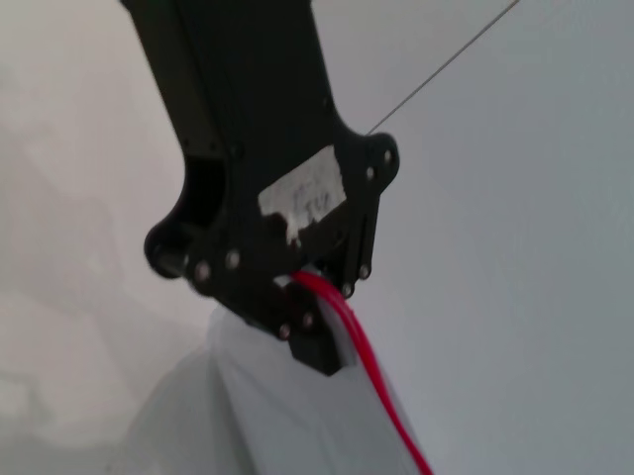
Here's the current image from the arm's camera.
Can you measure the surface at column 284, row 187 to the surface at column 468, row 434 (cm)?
27.7 centimetres
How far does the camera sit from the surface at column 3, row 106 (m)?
0.345 metres
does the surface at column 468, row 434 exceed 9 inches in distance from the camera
Yep
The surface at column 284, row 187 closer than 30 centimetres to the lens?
Yep
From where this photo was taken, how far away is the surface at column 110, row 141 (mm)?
374 millimetres
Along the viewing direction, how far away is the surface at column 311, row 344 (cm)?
20.6 centimetres
